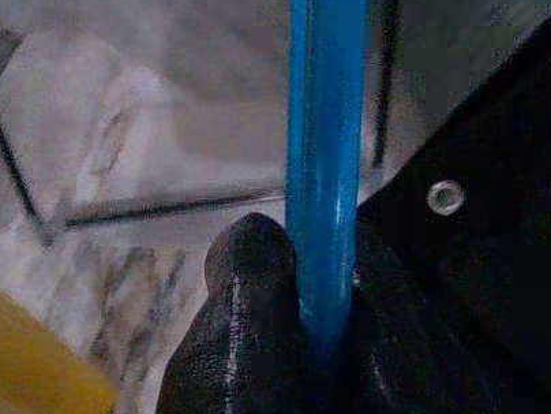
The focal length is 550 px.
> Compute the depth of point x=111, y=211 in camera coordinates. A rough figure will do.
It's 89 cm away.
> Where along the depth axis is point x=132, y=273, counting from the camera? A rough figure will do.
Close to 84 cm.
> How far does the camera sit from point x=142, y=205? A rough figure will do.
The depth is 89 cm.
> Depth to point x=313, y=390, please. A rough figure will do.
7 cm or so.
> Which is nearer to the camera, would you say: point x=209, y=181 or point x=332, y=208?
Point x=332, y=208 is closer.
